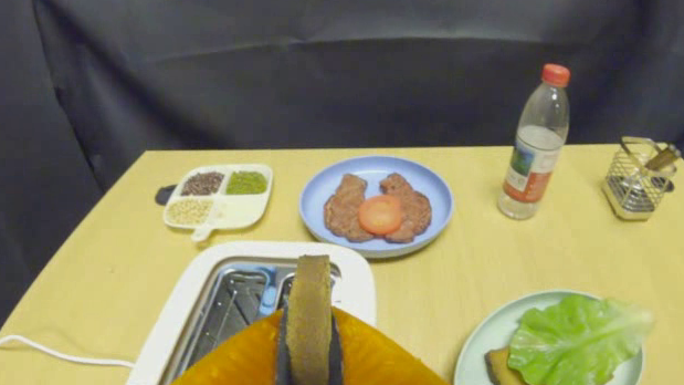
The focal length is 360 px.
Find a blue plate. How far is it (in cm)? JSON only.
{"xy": [372, 167], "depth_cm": 58.0}
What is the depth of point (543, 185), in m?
0.411
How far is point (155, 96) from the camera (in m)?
0.771
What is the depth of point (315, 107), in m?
0.776
